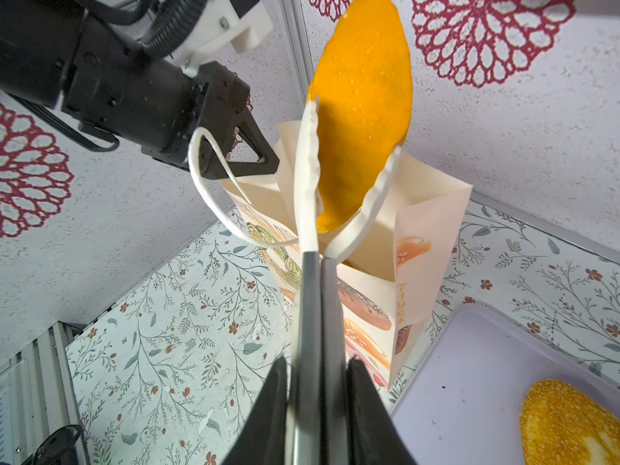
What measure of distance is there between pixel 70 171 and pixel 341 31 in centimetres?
52.6

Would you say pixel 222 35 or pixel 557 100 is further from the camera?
pixel 557 100

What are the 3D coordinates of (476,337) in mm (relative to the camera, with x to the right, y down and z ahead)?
(232, 136, 355)

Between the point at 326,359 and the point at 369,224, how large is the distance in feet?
0.204

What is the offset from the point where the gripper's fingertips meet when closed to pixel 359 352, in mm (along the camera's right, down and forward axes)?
(56, 82, 209)

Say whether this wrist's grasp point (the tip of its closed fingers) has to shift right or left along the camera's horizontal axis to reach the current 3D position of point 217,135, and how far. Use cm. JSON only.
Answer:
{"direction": "left", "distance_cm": 6.7}

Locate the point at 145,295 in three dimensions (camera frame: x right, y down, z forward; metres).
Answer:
(-0.327, 0.117, 0.538)

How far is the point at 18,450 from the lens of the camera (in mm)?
422

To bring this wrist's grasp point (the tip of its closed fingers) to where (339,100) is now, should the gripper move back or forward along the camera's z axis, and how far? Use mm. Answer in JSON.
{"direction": "forward", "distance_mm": 55}

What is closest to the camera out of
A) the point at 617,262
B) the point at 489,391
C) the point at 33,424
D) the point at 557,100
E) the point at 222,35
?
the point at 222,35

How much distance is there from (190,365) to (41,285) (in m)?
0.330

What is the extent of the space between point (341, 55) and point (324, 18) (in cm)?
50.1

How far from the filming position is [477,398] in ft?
1.047

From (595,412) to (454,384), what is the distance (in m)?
0.127

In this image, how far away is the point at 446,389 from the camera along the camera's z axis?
0.331 metres

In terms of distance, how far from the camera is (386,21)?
0.139 metres

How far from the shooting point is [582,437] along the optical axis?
0.782ft

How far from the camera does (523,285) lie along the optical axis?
381mm

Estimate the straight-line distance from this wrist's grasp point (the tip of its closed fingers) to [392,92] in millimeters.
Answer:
140

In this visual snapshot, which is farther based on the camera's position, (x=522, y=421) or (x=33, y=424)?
(x=33, y=424)

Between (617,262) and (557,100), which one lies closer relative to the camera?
(557,100)

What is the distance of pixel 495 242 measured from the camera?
0.428 metres

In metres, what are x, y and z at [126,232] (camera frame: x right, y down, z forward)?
(-0.385, 0.000, 0.563)

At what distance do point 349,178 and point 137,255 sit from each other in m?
0.609

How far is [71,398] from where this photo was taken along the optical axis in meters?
0.450

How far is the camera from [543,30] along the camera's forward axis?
31.0 centimetres

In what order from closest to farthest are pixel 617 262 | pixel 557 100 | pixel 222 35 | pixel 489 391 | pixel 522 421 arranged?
pixel 222 35, pixel 522 421, pixel 489 391, pixel 557 100, pixel 617 262
